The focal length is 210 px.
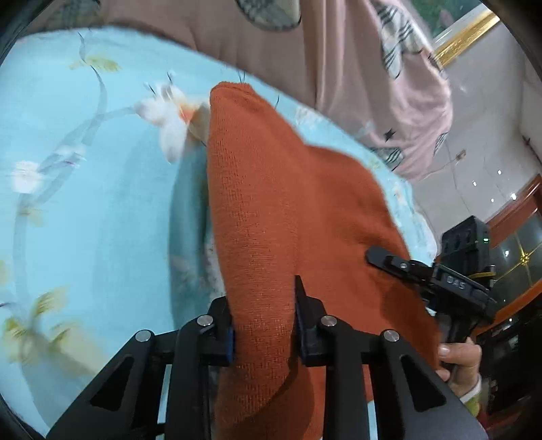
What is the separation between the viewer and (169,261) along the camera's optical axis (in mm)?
130

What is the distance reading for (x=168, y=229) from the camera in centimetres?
13.6

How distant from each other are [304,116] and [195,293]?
1.072 ft

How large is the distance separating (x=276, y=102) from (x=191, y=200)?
0.772ft

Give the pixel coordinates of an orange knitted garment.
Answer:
[288,203]

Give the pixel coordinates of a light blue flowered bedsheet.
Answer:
[85,203]

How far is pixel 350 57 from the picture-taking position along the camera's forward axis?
10.68 inches

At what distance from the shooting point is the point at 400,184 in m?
0.557

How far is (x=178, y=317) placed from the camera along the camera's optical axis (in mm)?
121

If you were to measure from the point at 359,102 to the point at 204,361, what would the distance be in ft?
1.605

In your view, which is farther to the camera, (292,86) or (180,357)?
(292,86)

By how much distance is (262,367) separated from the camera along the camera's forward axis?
73 millimetres

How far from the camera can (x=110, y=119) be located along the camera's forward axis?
0.123m

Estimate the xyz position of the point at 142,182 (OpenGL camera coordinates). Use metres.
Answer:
(-0.092, 0.034, -0.133)

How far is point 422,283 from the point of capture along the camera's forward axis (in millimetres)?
144

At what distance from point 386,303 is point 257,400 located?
16.3 centimetres

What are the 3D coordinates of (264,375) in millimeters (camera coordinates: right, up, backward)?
(-1, -62, -72)

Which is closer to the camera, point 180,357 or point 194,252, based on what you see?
point 180,357
